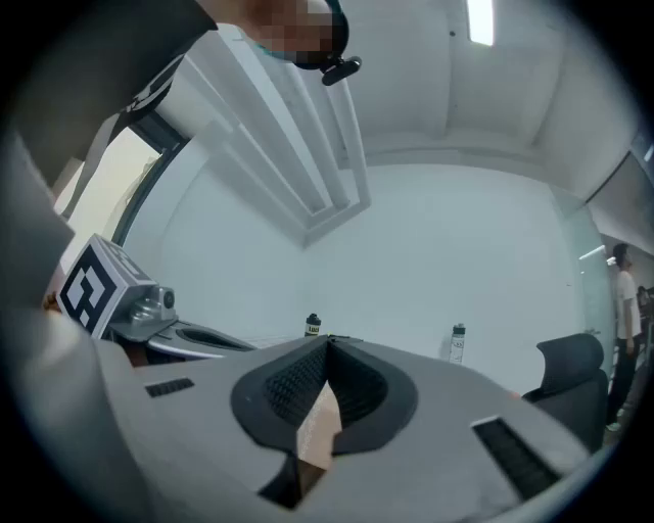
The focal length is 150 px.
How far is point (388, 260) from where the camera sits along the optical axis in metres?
1.013

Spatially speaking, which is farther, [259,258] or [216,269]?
[259,258]

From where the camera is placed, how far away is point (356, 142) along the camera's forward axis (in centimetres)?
76.1

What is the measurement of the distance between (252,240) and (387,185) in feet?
3.754

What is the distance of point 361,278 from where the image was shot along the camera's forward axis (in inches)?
41.03

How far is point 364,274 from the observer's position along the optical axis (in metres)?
1.043

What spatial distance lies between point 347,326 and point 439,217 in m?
1.028

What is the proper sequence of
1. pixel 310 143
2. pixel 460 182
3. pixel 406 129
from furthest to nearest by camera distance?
pixel 406 129 → pixel 460 182 → pixel 310 143

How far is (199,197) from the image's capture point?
534mm

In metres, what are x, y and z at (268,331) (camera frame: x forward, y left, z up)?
(0.899, 0.382, -0.457)

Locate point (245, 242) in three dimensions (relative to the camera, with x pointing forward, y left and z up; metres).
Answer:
(0.778, 0.447, 0.095)

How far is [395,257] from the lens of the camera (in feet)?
3.291

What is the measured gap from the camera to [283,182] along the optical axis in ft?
3.349

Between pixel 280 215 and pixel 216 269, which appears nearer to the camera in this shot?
pixel 216 269

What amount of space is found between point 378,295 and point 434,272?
0.403 metres

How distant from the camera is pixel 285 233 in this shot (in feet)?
3.531

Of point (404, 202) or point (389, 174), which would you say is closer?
point (404, 202)

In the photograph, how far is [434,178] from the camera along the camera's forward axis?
3.528 feet

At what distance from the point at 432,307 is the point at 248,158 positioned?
1.424 metres

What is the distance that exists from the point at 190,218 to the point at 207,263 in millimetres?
209

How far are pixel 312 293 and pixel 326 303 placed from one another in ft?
0.452

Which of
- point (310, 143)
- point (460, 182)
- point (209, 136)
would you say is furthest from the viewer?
point (460, 182)

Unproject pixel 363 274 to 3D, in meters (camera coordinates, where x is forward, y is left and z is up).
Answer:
(1.046, -0.243, -0.099)
